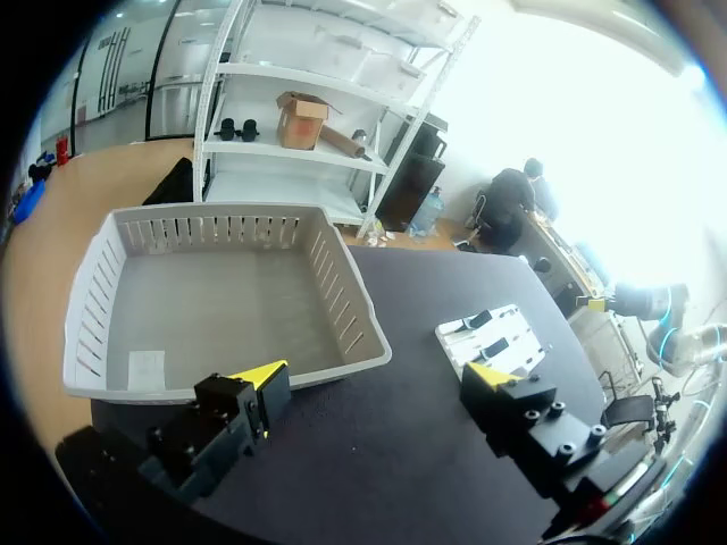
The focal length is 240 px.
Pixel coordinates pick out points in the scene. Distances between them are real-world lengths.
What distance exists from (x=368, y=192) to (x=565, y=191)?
2.566m

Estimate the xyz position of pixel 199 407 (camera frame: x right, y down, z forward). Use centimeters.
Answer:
(-5.9, 4.4, 5.6)

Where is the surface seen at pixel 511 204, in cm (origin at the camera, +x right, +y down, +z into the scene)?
(127.0, -67.3, 187.8)

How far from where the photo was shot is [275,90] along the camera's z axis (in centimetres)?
104.6

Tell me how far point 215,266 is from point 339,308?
18.5cm

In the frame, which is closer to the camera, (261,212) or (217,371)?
(217,371)

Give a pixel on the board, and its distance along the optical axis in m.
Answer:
(499, 329), 0.431 m

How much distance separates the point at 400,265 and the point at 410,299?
3.16 inches

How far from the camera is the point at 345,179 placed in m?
1.897

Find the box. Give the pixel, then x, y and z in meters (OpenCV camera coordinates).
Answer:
[351, 312], at (-0.025, 0.039, 0.264)

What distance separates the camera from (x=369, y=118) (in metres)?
1.468

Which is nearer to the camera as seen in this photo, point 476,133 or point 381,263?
point 381,263

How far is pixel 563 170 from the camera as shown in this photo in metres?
2.121

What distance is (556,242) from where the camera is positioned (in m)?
1.781

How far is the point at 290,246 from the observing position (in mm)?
358

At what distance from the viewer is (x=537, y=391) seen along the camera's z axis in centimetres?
6.1

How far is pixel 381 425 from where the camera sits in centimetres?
23.3

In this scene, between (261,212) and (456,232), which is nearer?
(261,212)

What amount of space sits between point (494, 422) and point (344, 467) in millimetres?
195
